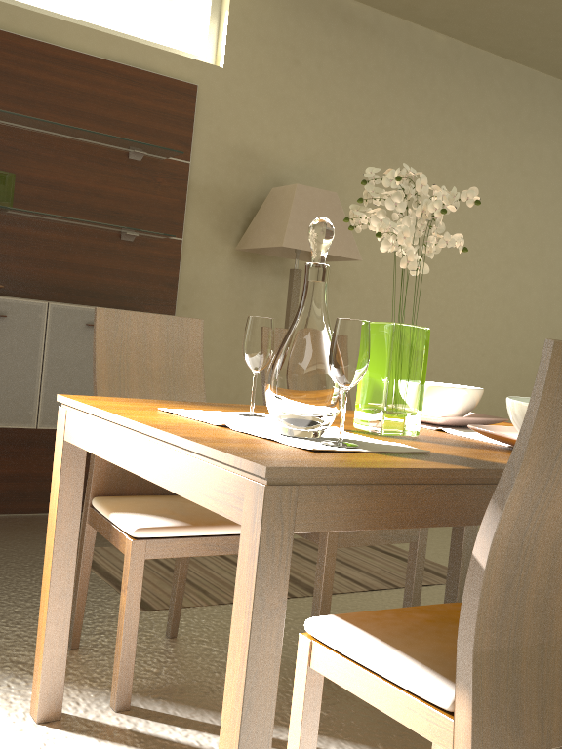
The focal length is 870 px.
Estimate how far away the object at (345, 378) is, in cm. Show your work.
Edges: (352, 318), (343, 446)
Physical span ≈ 23.6 cm
Span in the image = √((352 - 343)² + (446 - 318)²) = 128 px
Distance from the camera = focal length × physical span / span in the image = 870 × 23.6 / 128 = 160.4 cm
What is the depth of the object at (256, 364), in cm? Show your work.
Edges: (258, 315), (252, 416)
Physical span ≈ 23.4 cm
Span in the image = √((258 - 252)² + (416 - 315)²) = 101 px
Distance from the camera = focal length × physical span / span in the image = 870 × 23.4 / 101 = 201.6 cm
